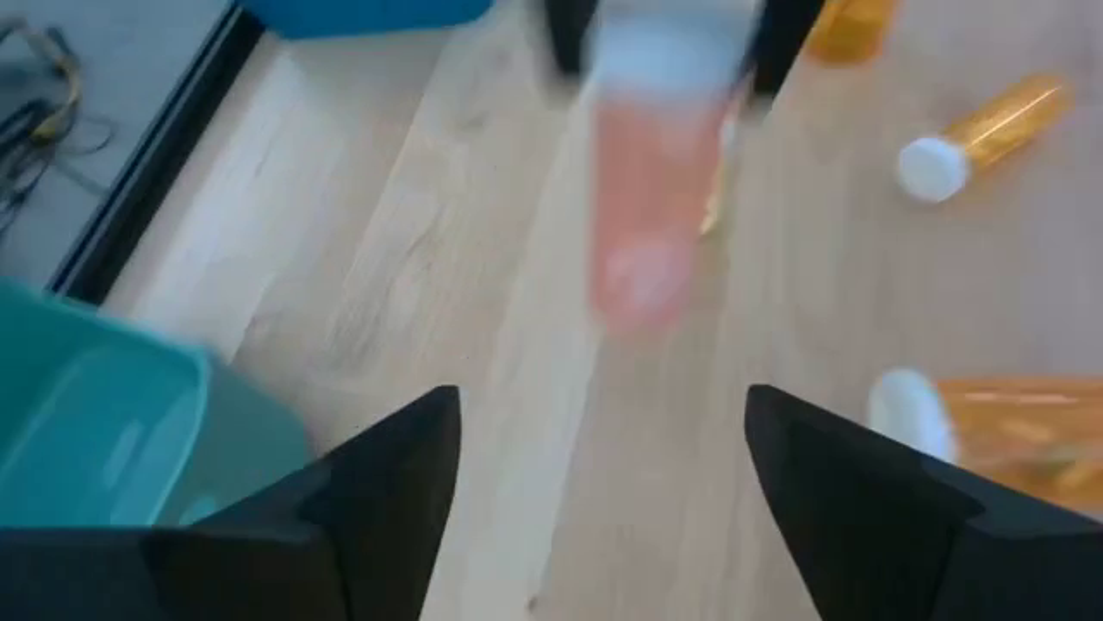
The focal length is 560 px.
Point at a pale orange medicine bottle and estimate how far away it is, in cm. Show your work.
Pixel: (943, 157)
Opposite edges: (971, 115), (1000, 160)
Size in the image = sqrt((1000 - 971)^2 + (160 - 115)^2) = 54 px
True size ≈ 2.2 cm
Distance from the camera = focal length * true size / size in the image = 560 * 2.2 / 54 = 22.8 cm
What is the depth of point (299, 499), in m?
0.064
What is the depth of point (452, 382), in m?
0.251
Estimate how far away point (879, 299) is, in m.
0.221
